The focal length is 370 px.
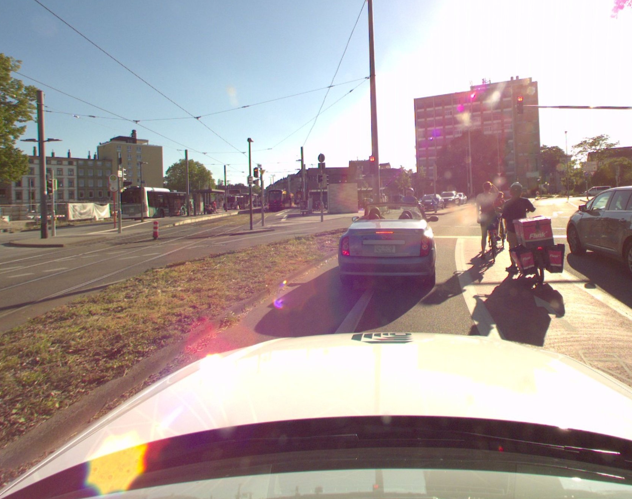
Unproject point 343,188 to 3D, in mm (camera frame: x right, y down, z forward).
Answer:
(2752, -5720, 34399)

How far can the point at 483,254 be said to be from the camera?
8.18 m

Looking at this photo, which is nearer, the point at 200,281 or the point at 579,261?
the point at 200,281

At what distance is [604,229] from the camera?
21.2ft

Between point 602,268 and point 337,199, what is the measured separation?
2866 cm

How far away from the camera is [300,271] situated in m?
7.42

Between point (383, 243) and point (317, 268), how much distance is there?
240 centimetres

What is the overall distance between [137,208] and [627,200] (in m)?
37.8

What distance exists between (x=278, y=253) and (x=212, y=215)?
1356 inches

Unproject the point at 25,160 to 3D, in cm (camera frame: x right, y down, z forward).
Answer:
(-3221, -1034, 4660)

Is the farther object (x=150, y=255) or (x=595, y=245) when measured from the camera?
(x=150, y=255)

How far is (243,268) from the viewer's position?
7820 millimetres

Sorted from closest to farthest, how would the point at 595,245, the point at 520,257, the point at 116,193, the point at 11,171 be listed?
the point at 520,257, the point at 595,245, the point at 116,193, the point at 11,171

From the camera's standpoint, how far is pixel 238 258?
8.92 meters

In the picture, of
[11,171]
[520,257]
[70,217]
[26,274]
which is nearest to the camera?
[520,257]

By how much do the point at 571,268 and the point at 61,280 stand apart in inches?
421

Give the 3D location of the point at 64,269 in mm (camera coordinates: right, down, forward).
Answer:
(-6141, 386, 10579)

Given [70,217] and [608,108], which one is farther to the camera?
[70,217]

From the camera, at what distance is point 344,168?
234ft

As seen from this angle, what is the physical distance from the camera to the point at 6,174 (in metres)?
43.7

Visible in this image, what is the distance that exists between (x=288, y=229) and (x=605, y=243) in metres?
15.3

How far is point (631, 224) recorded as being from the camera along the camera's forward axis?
17.9 feet

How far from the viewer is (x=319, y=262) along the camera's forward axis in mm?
8458
